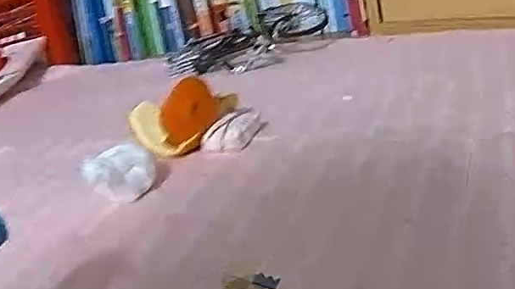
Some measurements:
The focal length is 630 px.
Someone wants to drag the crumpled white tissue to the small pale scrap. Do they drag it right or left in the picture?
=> Right
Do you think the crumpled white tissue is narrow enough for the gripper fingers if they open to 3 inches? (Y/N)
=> Y
